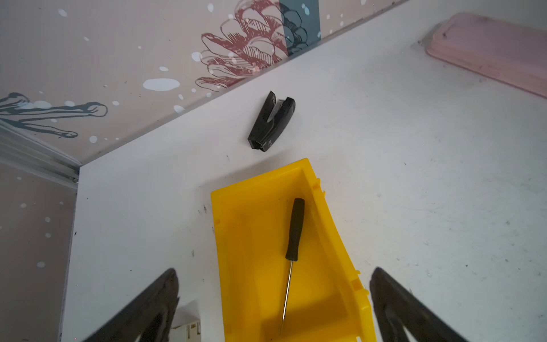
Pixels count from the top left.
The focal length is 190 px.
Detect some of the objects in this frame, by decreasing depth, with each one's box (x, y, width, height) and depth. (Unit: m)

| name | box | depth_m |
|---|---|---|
| black stapler | [248, 91, 47, 61] | 0.331 |
| black screwdriver | [280, 198, 25, 134] | 0.251 |
| yellow plastic bin | [211, 159, 164, 183] | 0.220 |

